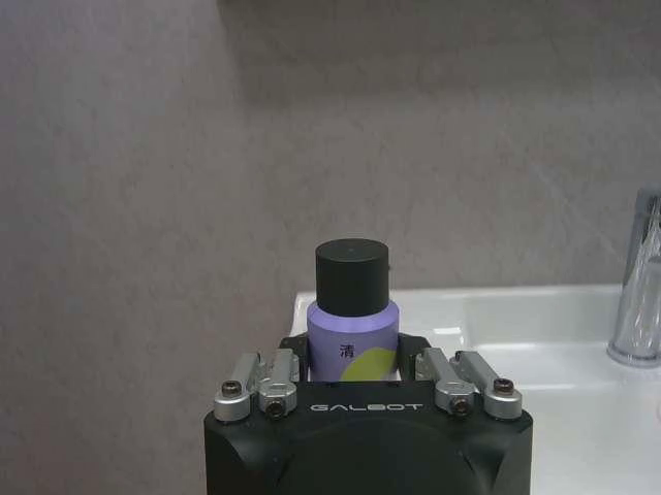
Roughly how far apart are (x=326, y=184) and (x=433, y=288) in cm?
18.7

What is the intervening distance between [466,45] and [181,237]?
412mm

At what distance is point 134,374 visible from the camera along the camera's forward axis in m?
0.559

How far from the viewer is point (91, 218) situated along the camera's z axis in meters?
0.514

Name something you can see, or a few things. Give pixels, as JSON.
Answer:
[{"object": "purple bottle", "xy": [351, 323]}]

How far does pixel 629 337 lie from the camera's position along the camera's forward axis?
1.417 feet

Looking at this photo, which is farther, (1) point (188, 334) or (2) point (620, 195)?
(1) point (188, 334)

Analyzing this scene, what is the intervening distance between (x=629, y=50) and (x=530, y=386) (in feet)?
1.265

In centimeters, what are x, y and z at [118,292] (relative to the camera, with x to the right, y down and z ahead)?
(-29.0, 5.4, 53.4)

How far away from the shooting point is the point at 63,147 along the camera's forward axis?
1.629ft

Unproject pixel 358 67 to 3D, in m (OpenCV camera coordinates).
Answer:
(0.028, -0.214, 0.460)

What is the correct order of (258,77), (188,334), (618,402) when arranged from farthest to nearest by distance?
(188,334)
(258,77)
(618,402)

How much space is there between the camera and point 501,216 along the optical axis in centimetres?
48.6

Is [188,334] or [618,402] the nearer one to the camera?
[618,402]

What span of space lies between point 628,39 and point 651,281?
26.7 centimetres

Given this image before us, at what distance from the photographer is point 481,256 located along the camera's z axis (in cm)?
49.8

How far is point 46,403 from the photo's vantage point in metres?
0.575

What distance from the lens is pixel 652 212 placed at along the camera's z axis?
394 mm
